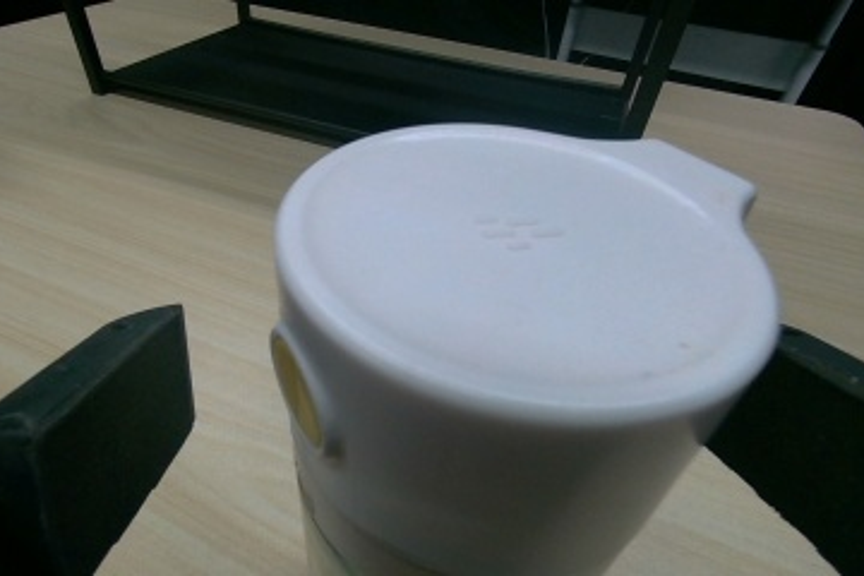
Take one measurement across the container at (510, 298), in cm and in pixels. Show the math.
Actual size ≈ 5.5 cm
Edges: (272, 349), (771, 349)
Apparent size = 771 - 272 = 499 px
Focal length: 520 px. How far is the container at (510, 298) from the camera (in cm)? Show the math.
Depth = focal length * actual size / apparent size = 520 * 5.5 / 499 = 5.7 cm
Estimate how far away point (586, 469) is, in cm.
5.0
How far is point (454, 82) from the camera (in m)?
0.480
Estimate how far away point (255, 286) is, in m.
0.262
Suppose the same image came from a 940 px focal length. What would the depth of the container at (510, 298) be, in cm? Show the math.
Depth = focal length * actual size / apparent size = 940 * 5.5 / 499 = 10.4 cm
